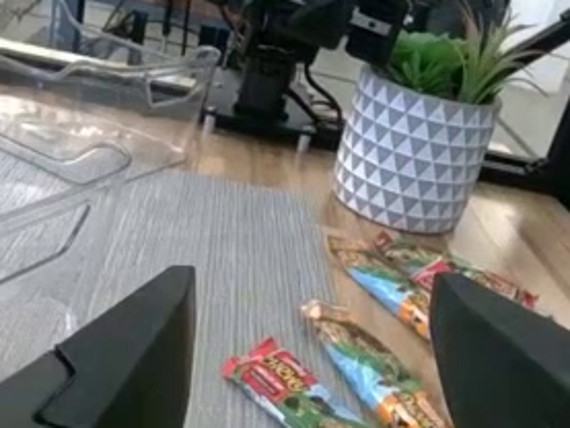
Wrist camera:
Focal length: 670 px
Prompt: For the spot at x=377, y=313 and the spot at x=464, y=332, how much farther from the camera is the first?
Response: It's 0.371 meters deeper.

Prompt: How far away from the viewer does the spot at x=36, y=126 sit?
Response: Around 0.636 meters.

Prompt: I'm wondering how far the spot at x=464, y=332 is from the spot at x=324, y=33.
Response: ~0.494 meters

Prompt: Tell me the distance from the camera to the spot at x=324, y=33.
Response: Roughly 0.559 meters.

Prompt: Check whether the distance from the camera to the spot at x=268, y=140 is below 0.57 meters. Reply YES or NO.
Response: NO

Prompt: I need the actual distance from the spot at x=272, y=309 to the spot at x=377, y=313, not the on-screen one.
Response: Just about 0.078 meters.

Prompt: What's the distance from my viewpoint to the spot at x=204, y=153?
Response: I'd say 0.685 meters.

